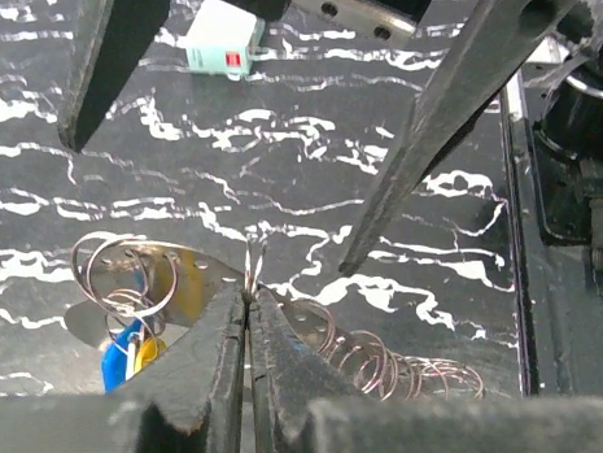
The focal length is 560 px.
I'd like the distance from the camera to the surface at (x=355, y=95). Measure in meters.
0.481 m
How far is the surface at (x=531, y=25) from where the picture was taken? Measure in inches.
5.4 in
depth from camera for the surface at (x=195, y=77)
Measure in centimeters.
50.4 cm
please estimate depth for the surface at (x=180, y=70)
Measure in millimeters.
511 mm
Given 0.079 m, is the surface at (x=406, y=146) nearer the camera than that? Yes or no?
no
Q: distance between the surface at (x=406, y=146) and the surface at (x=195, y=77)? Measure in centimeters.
39.3 cm
